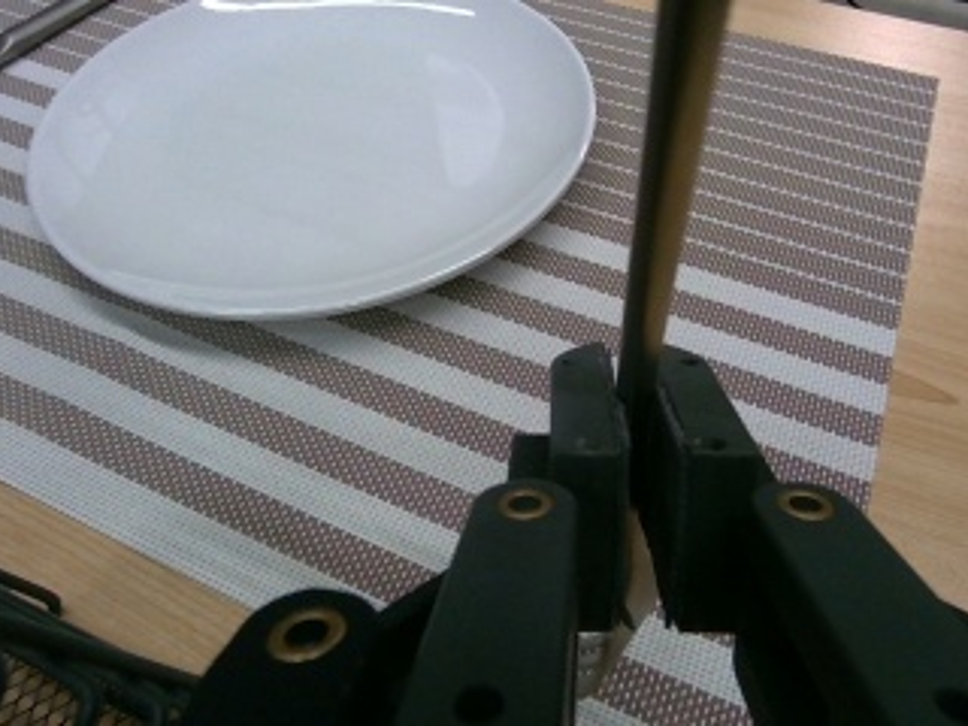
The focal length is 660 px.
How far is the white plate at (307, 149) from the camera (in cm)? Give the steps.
Real span ≈ 19.1 cm
Opposite edges: (28, 160), (582, 160)
Apparent span = 582 - 28 = 554 px
Depth = focal length × real span / apparent span = 660 × 19.1 / 554 = 22.8 cm
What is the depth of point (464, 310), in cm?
21.2
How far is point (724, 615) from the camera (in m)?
0.078
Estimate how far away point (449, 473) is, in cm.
18.1
